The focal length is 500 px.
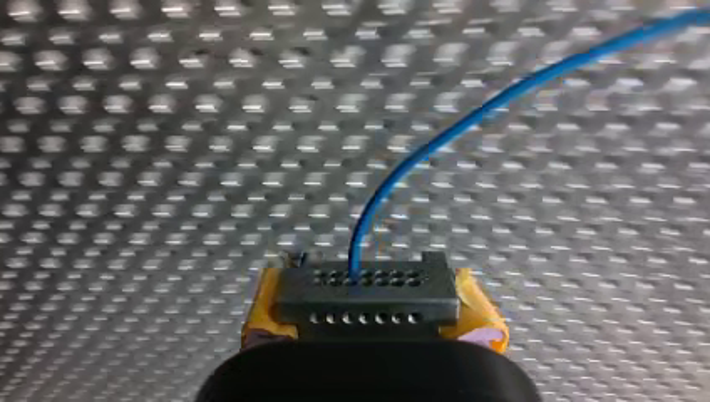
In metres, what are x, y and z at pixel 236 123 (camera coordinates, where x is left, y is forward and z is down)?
(0.053, 0.221, -0.040)

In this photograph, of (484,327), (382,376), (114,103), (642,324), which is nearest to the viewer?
(382,376)

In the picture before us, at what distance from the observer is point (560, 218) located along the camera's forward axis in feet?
0.81

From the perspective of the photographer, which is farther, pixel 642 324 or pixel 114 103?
pixel 642 324

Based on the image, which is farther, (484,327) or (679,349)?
(679,349)

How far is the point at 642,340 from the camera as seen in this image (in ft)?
1.00

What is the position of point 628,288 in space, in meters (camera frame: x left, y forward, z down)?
(-0.148, 0.276, 0.040)

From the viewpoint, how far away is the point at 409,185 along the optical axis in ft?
0.78

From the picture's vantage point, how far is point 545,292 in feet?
0.92

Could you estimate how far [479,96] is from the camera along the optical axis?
206mm

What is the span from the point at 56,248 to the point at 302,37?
19.1cm

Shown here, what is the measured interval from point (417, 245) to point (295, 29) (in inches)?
4.91

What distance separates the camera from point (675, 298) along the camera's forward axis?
27.8cm

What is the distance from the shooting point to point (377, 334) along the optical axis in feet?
0.38

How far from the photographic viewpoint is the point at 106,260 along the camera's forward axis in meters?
0.28

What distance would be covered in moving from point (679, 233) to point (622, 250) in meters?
0.03

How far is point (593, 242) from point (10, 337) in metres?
0.37

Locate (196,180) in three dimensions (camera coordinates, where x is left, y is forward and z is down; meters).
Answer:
(0.077, 0.243, -0.017)

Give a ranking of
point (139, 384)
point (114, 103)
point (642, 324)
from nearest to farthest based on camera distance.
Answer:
point (114, 103)
point (642, 324)
point (139, 384)

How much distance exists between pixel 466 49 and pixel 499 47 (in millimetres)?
13

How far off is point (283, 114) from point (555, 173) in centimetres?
12.4

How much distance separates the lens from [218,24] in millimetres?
192
